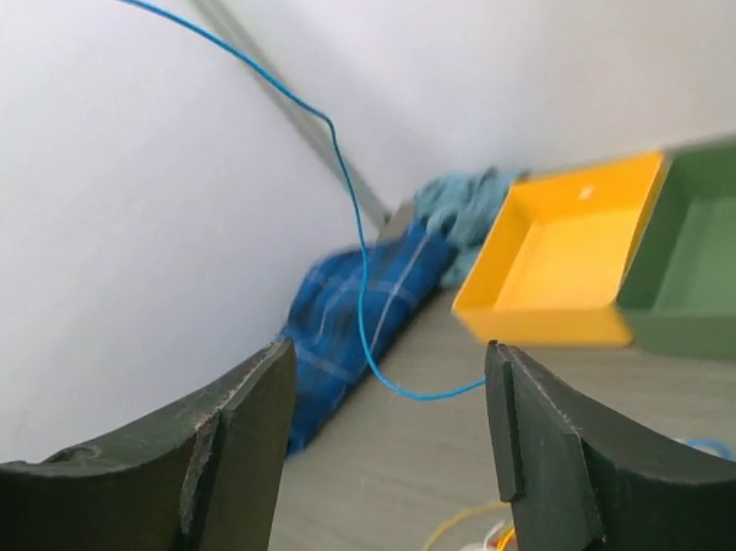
> Looking at this photo, what's the depth of pixel (242, 446)? No need to be exact.
About 10 centimetres.
> Where in the image do you see a blue cloth, and how far from the camera (in centimetres)?
(327, 344), 71 centimetres
> Quick one: depth of pixel (466, 22)? No need to be exact.
About 67 centimetres.
